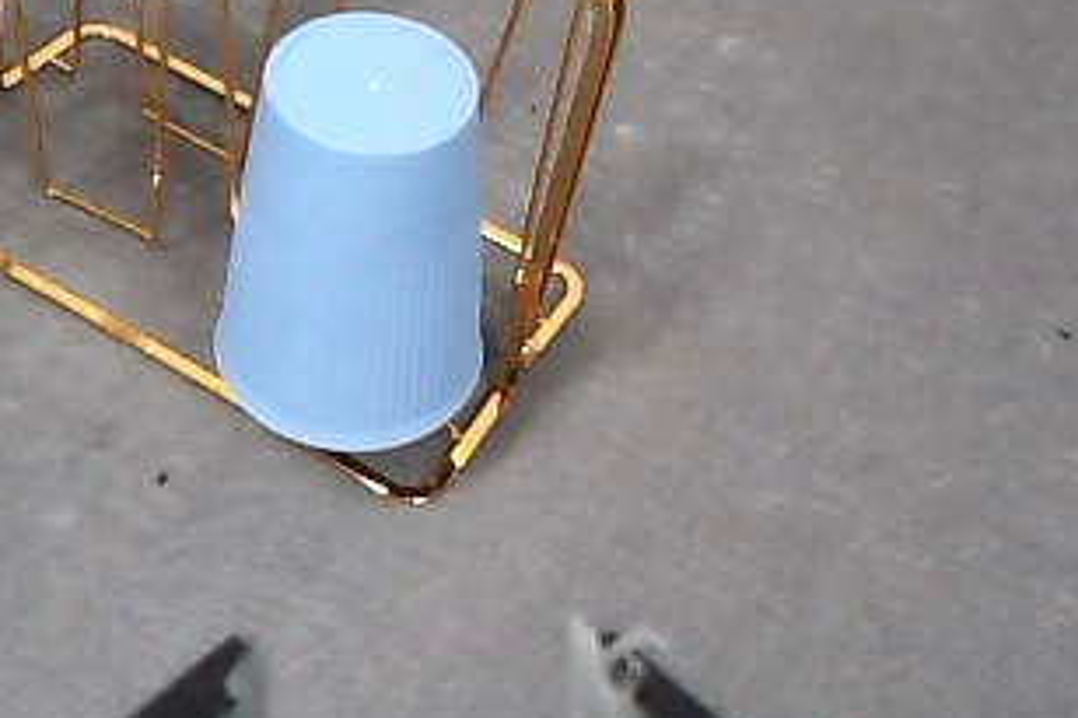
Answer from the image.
Please estimate the real-world length of the blue cup at 355,278, taking its longest visible dimension. -> The estimated length of the blue cup at 355,278 is 124 millimeters.
the blue cup at 355,278, width -> Side to side, the width of the blue cup at 355,278 is about 65 millimeters.
distance from camera to the blue cup at 355,278? -> The blue cup at 355,278 lies at roughly 411 millimeters from the camera.
